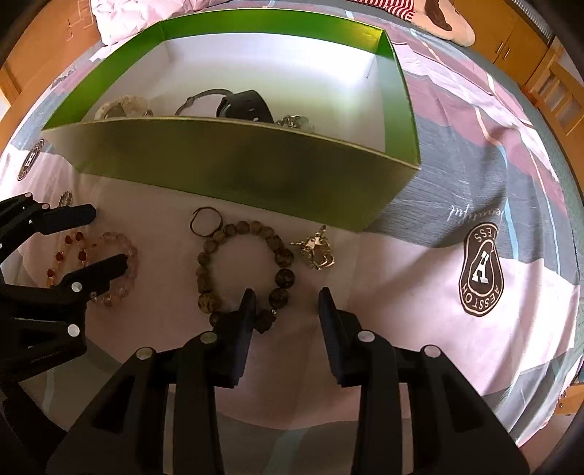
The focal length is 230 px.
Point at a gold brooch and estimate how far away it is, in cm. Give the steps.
Pixel: (315, 250)
Edges: (308, 236), (325, 267)
Span in the image = √((325 − 308)² + (267 − 236)²) = 35 px
Actual span ≈ 2.0 cm
Depth = focal length × actual span / span in the image = 230 × 2.0 / 35 = 13.1 cm
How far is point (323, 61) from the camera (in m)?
0.194
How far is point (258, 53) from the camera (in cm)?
19.6
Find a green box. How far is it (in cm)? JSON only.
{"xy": [237, 168], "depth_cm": 10.4}
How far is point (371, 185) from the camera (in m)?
0.092
